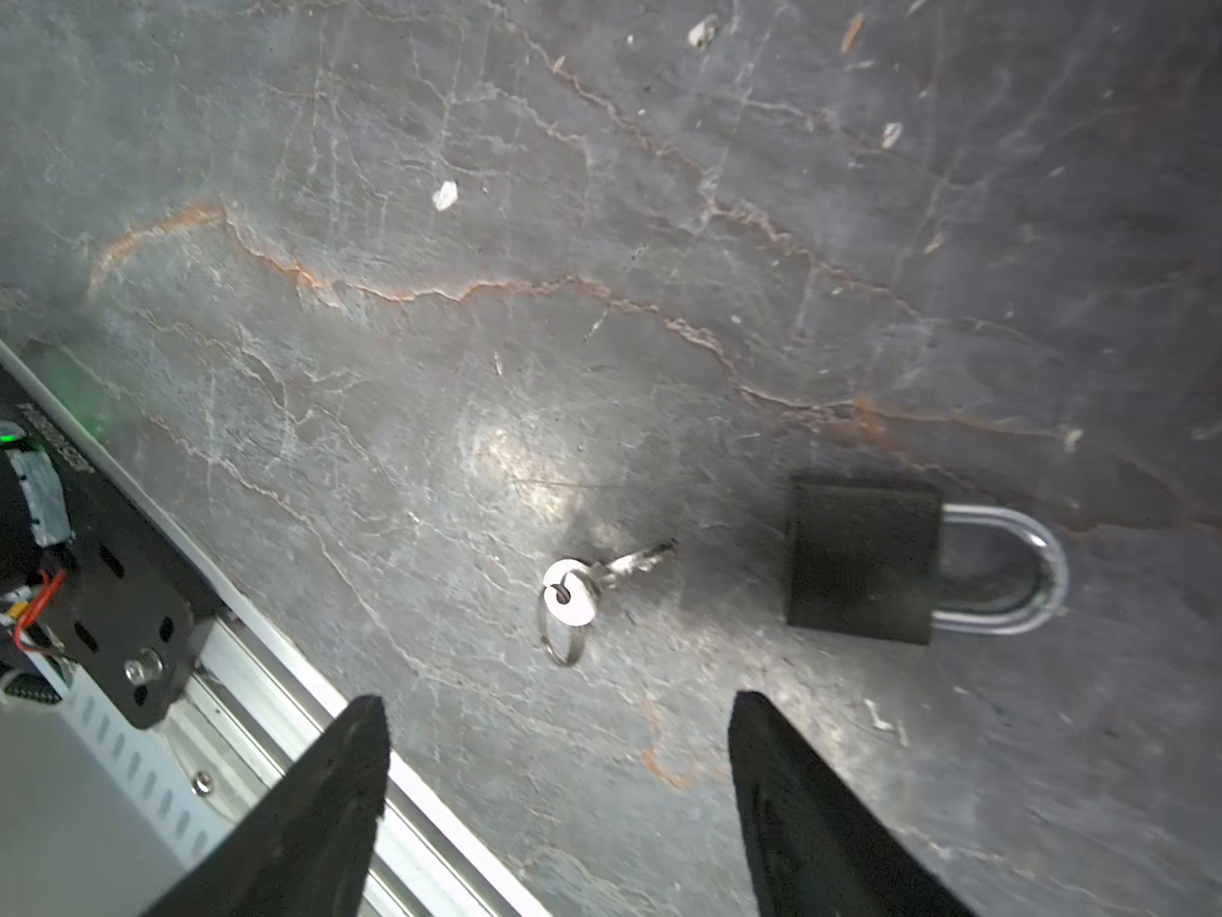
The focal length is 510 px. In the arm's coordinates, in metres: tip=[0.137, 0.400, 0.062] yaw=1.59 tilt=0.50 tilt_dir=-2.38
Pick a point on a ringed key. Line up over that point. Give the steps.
Ringed key: at (596, 584)
Spot straight below the gripper: (619, 615)
Gap right in the picture ≈ -0.006 m
Gap up in the picture ≈ 0.008 m
Picture right, in the arm's axes = (cos(yaw), sin(yaw)) = (cos(1.59), sin(1.59)) = (-0.019, 1.000)
Picture up, in the arm's axes = (-sin(yaw), cos(yaw)) = (-1.000, -0.019)
Move = gap right × picture right + gap up × picture up = -0.006 × (-0.019, 1.000) + 0.008 × (-1.000, -0.019) = (-0.008, -0.006) m
Goal = tip + move = (0.137, 0.400) + (-0.008, -0.006) = (0.129, 0.394) m
Length of the move = √((-0.008)² + (-0.006)²) = 0.010 m
Lined up before the move (within 0.02 m)? 0.010 < 0.02, so yes
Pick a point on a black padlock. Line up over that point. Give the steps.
Black padlock: at (864, 560)
Spot straight below the gripper: (619, 615)
Gap right in the picture ≈ 0.056 m
Gap up in the picture ≈ 0.025 m
Picture right, in the arm's axes = (cos(yaw), sin(yaw)) = (cos(1.59), sin(1.59)) = (-0.019, 1.000)
Picture up, in the arm's axes = (-sin(yaw), cos(yaw)) = (-1.000, -0.019)
Move = gap right × picture right + gap up × picture up = 0.056 × (-0.019, 1.000) + 0.025 × (-1.000, -0.019) = (-0.026, 0.056) m
Goal = tip + move = (0.137, 0.400) + (-0.026, 0.056) = (0.111, 0.456) m
Length of the move = √((-0.026)² + 0.056²) = 0.062 m
Lined up before the move (within 0.02 m)? 0.062 ≥ 0.02, so no
